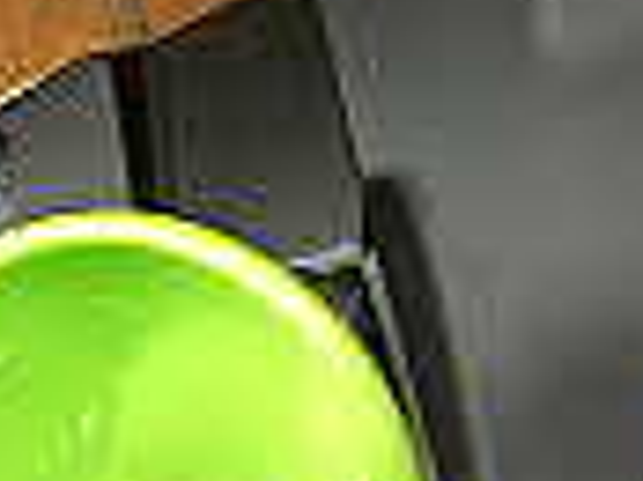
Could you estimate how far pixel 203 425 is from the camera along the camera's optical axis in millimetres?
158

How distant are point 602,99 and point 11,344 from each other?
0.376 meters

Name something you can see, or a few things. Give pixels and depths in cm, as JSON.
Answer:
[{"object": "bright green bowl", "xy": [121, 418], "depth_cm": 16.1}]

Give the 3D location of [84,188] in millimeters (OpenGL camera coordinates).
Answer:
(-206, 45, -572)

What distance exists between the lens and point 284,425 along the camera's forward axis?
149 millimetres

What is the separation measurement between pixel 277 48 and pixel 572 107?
9.07 inches

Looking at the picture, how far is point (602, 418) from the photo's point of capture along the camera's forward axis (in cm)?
41.1

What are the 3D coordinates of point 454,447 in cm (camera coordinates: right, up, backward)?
(8.5, -13.3, -43.6)

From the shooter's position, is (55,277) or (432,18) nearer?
(55,277)

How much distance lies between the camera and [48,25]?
91.4cm

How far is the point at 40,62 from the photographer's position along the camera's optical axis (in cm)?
92.2

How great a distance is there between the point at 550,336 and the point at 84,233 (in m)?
0.351

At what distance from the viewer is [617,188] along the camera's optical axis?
41.3 centimetres

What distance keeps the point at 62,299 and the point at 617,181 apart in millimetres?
358

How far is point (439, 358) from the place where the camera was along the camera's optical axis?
0.440 meters

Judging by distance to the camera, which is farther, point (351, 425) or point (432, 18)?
point (432, 18)

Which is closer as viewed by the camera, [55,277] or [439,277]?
[55,277]

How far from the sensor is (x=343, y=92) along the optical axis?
475 mm
